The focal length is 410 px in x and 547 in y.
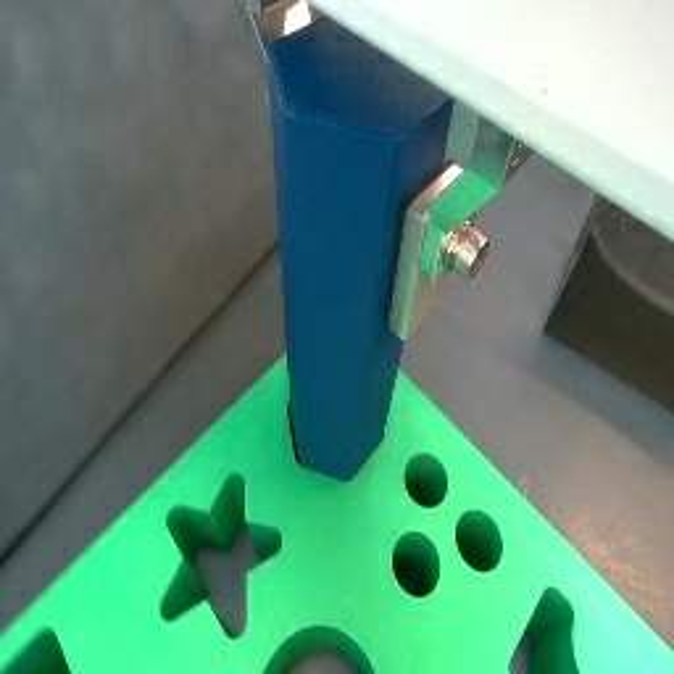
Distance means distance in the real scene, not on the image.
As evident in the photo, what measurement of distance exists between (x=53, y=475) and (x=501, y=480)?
25.7 cm

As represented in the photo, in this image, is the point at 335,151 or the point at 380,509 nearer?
the point at 335,151

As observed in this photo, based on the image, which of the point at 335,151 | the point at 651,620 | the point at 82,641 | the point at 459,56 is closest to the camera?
the point at 459,56

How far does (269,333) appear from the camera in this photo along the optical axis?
313 millimetres

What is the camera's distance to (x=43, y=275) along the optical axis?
0.246 meters

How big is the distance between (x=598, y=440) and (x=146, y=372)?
0.308 m

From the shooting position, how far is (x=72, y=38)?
25.9 centimetres

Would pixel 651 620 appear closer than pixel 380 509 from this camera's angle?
No

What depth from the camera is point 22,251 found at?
240 mm

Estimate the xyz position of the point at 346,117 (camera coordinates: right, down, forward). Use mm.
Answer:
(4, -40, 98)

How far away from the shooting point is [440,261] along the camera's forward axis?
4.50 inches

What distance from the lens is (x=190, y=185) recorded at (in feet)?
0.999

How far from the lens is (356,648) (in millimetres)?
178

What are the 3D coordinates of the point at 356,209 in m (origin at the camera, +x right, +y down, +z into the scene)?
(0.007, -0.026, 0.108)

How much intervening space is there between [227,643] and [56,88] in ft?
0.856

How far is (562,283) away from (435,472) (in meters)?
0.197

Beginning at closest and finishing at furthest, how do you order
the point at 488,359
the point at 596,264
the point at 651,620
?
1. the point at 651,620
2. the point at 596,264
3. the point at 488,359

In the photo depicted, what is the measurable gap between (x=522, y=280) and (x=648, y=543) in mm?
164

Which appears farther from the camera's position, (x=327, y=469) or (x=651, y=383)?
(x=651, y=383)

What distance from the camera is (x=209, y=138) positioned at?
0.314m

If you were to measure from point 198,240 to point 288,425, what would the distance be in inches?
5.71

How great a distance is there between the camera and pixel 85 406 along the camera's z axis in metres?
0.259

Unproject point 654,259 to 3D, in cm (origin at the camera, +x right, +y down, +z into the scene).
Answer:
(25.8, -4.8, 32.4)
